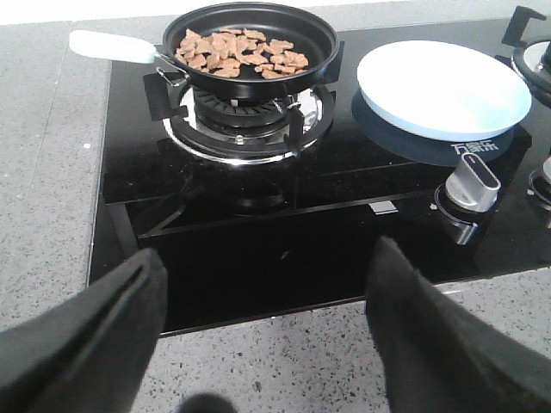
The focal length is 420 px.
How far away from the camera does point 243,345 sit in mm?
283

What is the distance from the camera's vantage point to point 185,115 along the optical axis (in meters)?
0.43

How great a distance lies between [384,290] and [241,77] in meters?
0.32

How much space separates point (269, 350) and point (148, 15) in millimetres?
553

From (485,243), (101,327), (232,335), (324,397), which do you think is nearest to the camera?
(101,327)

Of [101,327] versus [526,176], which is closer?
[101,327]

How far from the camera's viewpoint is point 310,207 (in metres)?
0.37

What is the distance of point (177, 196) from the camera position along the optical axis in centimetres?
37.6

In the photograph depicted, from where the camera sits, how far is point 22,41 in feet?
1.90

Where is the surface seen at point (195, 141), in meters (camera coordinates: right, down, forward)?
(-0.079, -0.044, 0.408)

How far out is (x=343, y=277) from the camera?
1.048 ft

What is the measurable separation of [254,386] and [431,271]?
0.16 meters

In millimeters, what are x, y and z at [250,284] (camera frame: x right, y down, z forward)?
(-19, 72, 314)

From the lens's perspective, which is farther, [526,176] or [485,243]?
[526,176]

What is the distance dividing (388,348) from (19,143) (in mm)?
440

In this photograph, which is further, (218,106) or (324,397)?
(218,106)

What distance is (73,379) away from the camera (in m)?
0.07

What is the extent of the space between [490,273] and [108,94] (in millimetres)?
432

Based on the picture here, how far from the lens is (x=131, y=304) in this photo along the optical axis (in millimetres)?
89

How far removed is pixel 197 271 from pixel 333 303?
10.4cm

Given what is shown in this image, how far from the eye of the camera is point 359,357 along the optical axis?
279 mm

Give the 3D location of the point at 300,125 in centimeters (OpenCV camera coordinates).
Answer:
(2.1, -5.4, 36.9)

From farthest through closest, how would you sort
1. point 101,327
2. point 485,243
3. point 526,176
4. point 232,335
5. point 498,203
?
point 526,176 > point 498,203 > point 485,243 > point 232,335 > point 101,327
